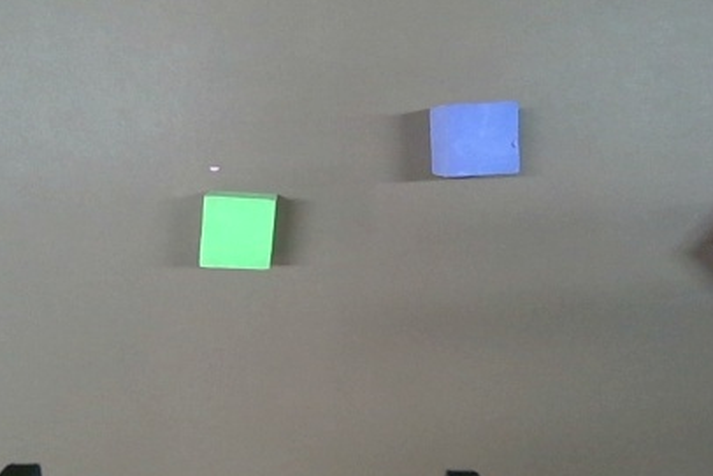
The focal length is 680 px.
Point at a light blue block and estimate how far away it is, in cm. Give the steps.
Position in the image: (475, 136)
Opposite edges: (431, 138), (518, 138)
Apparent size = 518 - 431 = 87 px
Real size ≈ 7.1 cm
Depth = focal length · real size / apparent size = 680 · 7.1 / 87 = 55.5 cm
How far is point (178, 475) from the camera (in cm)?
66.1
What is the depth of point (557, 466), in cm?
65.7
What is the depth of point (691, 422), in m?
0.650
